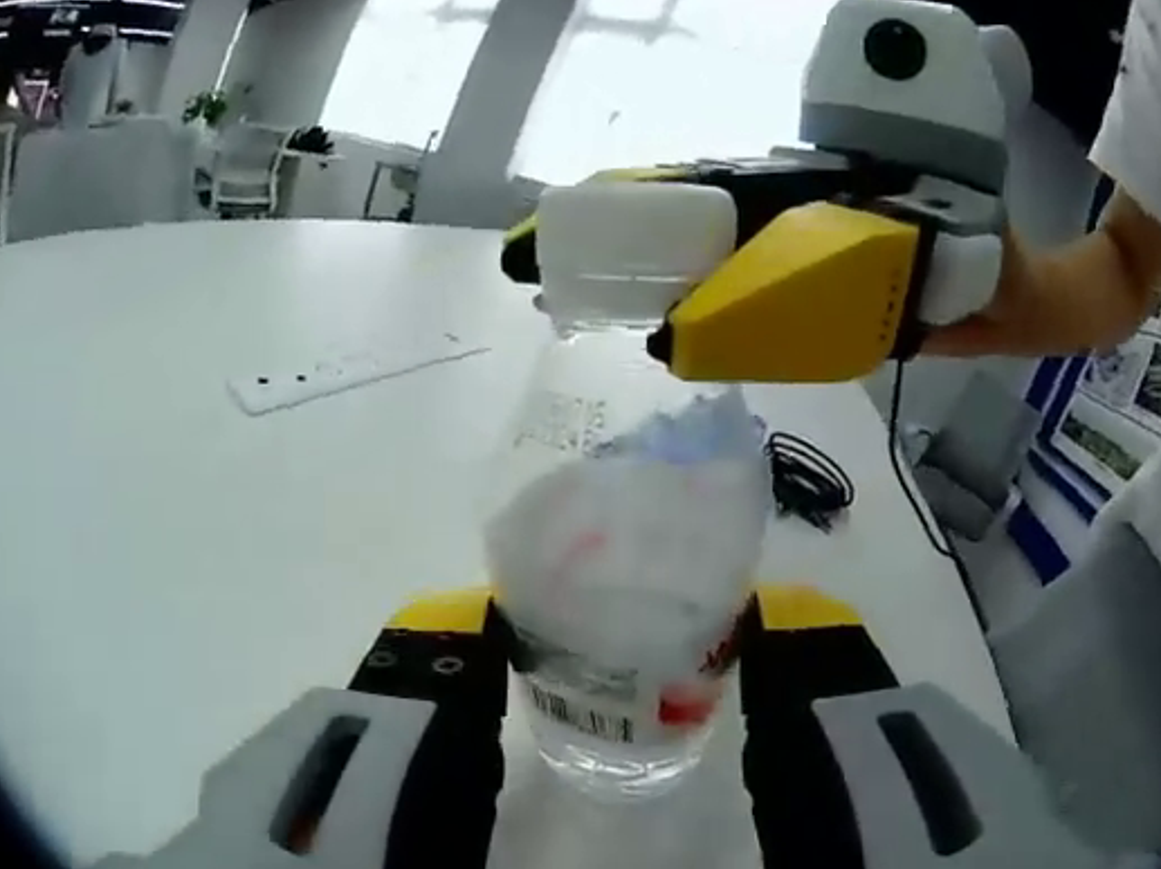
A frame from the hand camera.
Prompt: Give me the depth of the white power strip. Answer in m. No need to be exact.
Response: 0.26 m

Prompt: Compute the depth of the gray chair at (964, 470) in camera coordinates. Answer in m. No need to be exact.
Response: 1.70 m

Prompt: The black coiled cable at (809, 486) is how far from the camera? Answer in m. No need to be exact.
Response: 0.45 m

